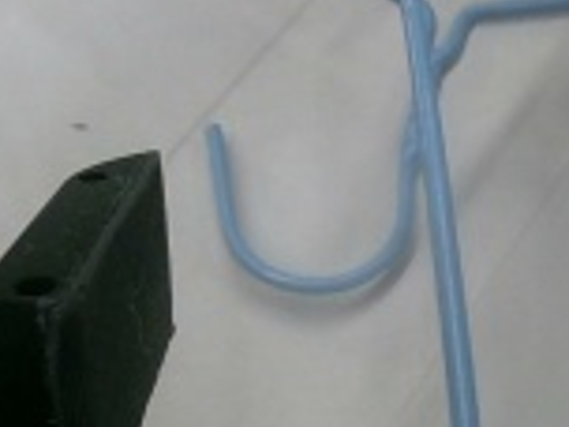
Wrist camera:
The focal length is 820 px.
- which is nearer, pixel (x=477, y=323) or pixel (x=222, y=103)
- pixel (x=477, y=323)
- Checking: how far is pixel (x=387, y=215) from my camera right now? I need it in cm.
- 21.4 centimeters
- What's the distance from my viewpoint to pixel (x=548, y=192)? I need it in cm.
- 21.2 centimeters
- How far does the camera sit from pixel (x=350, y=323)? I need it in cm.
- 20.1 centimeters
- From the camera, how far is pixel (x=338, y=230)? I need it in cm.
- 21.3 centimeters
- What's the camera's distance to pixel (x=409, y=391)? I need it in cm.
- 19.1 centimeters
